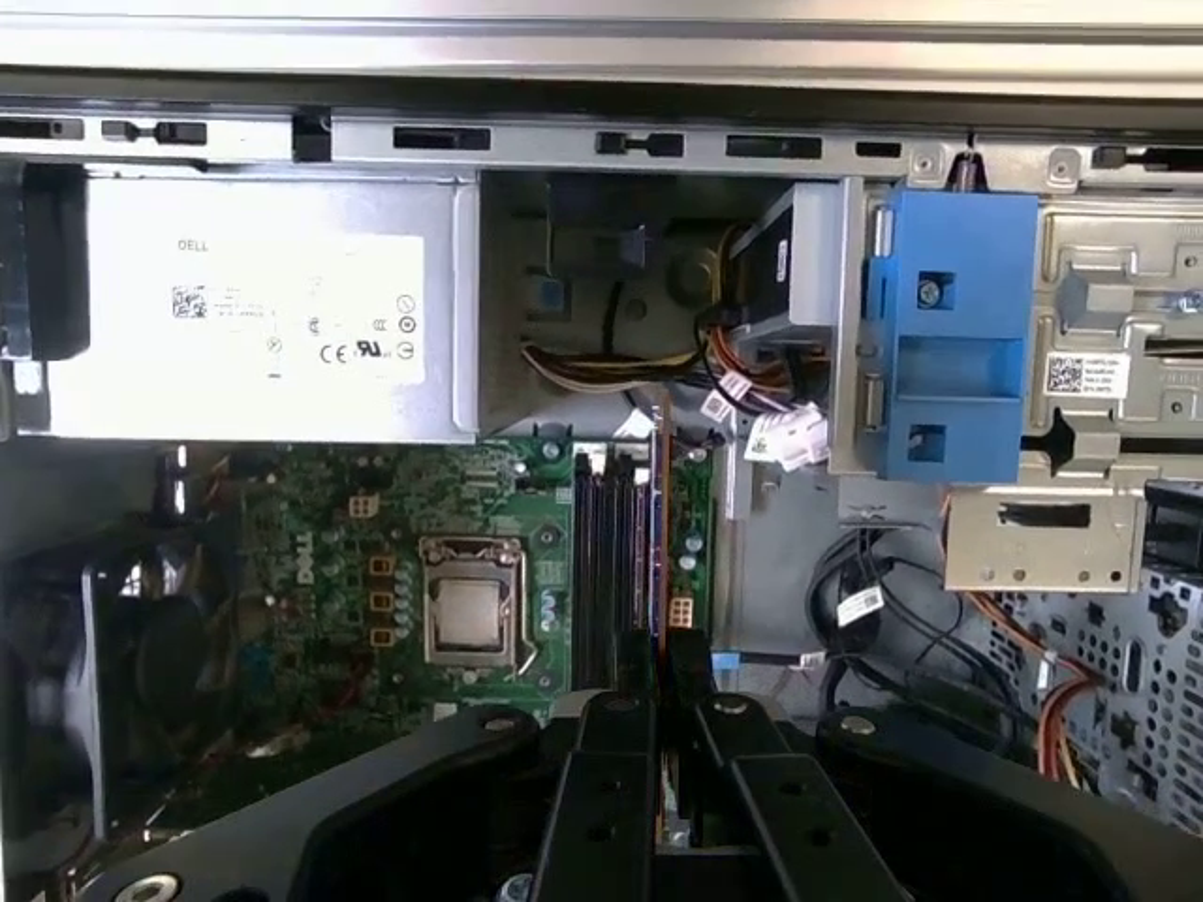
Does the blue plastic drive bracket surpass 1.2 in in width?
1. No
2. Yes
2.

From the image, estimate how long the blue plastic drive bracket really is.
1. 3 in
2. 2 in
1.

